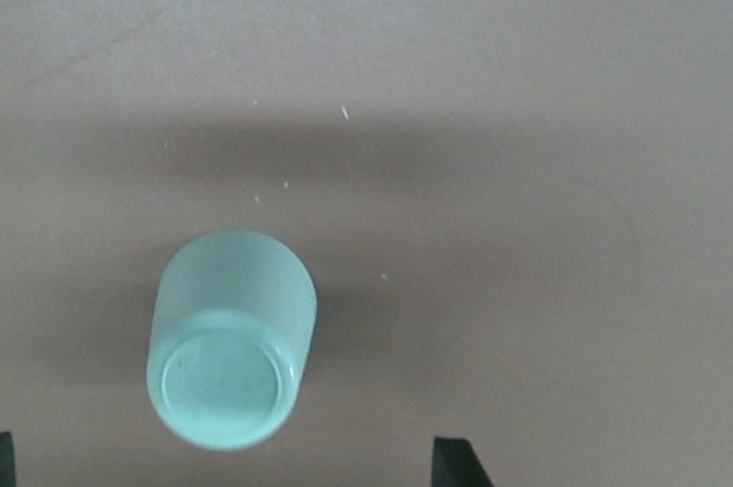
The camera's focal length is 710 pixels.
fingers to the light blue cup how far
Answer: 4.3 in.
